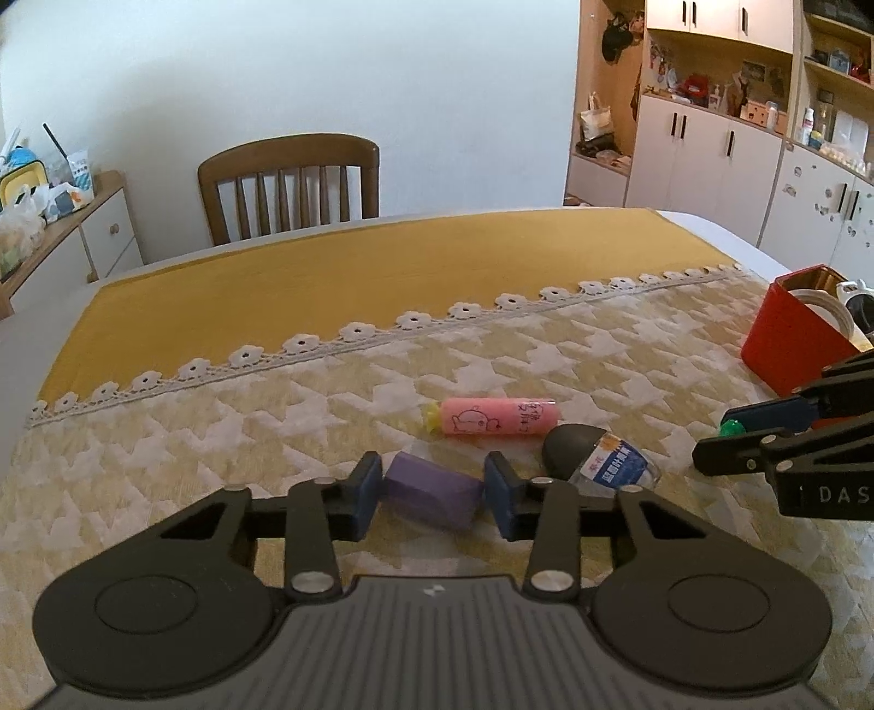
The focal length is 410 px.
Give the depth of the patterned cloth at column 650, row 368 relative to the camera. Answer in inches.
8.9 inches
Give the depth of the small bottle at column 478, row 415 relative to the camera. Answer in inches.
7.0 inches
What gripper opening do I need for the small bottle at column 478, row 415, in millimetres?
17 millimetres
